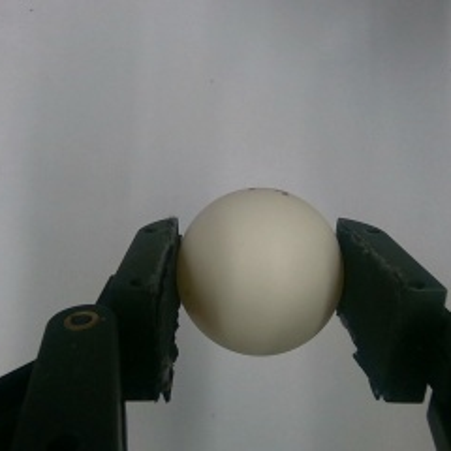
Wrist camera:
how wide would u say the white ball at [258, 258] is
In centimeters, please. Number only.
3.3
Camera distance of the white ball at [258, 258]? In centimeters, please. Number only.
7.6
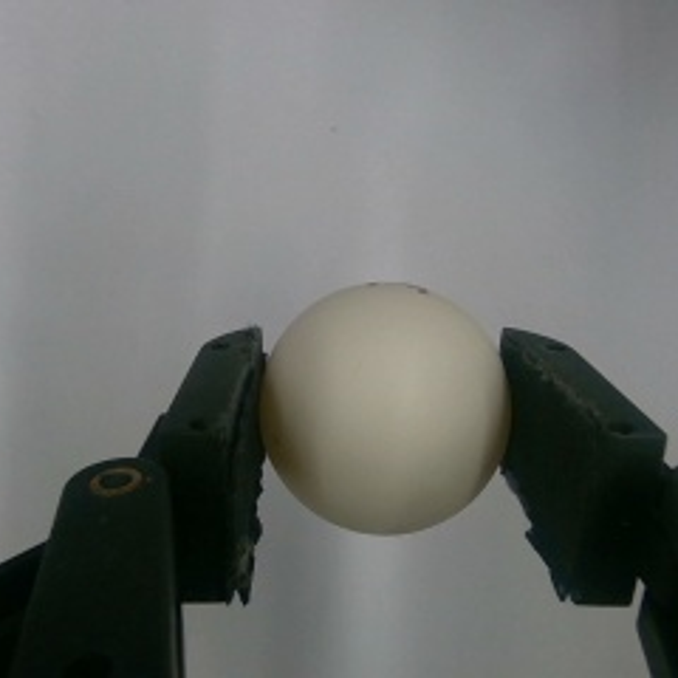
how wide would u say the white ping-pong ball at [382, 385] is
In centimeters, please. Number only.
3.3
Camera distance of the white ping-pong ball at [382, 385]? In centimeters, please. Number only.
7.5
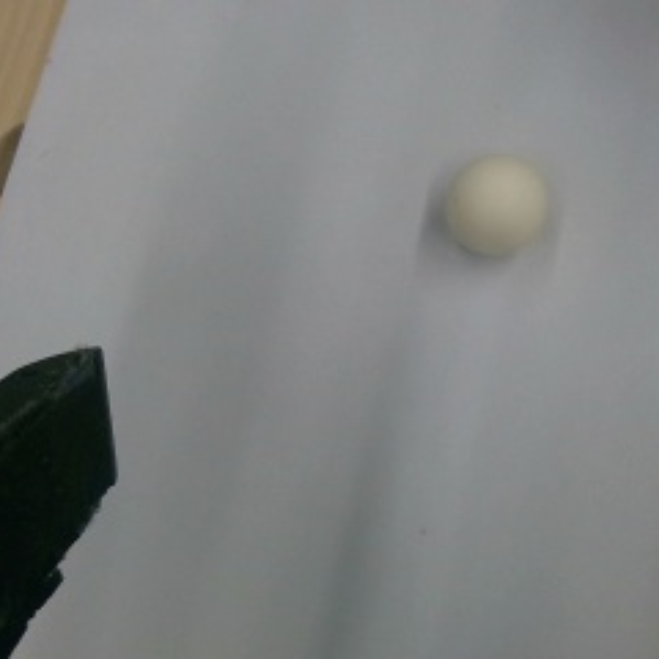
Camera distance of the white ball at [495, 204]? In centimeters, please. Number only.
22.5
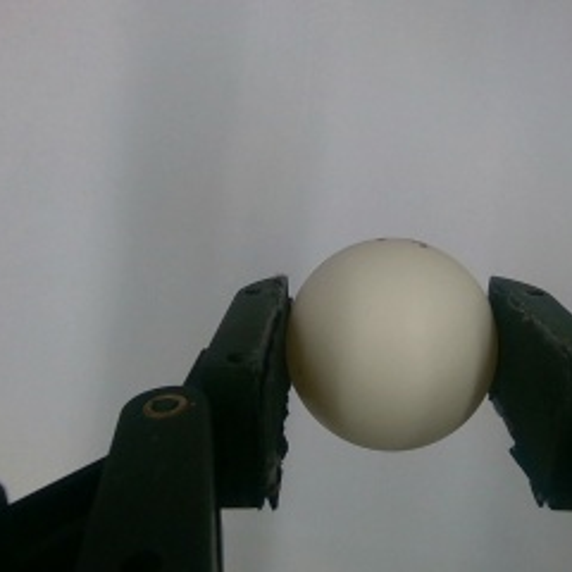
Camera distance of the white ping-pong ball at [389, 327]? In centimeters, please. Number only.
7.6
